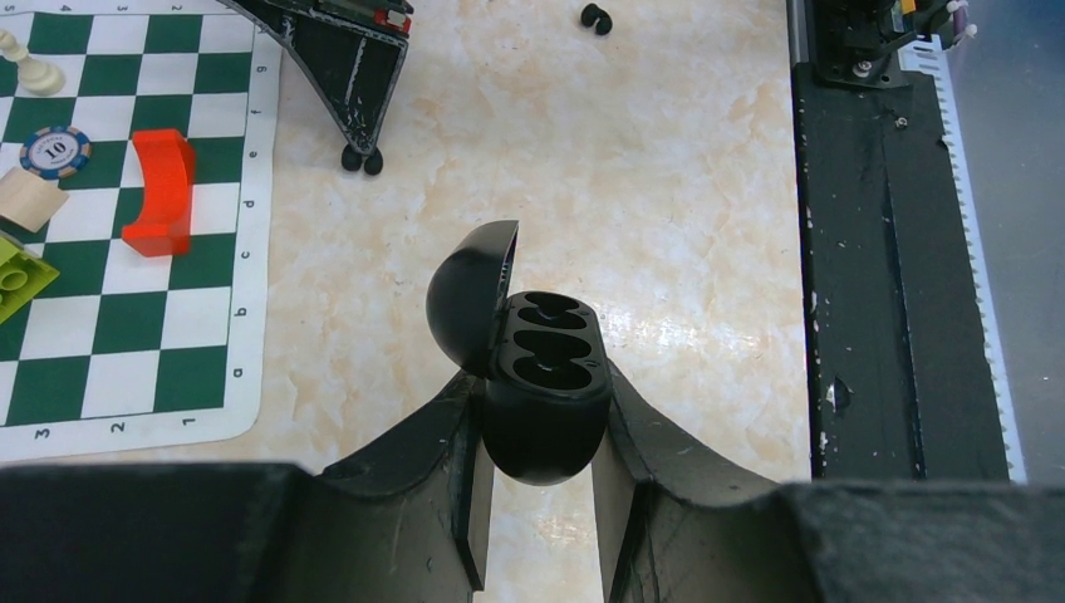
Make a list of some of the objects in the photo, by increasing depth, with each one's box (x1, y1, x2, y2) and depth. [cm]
- lime green toy brick: [0, 236, 59, 323]; 30.6 cm
- green white chessboard mat: [0, 0, 281, 461]; 31.0 cm
- red arch block: [122, 129, 195, 256]; 31.4 cm
- blue poker chip: [20, 126, 92, 180]; 34.7 cm
- white chess pawn: [0, 29, 65, 97]; 35.9 cm

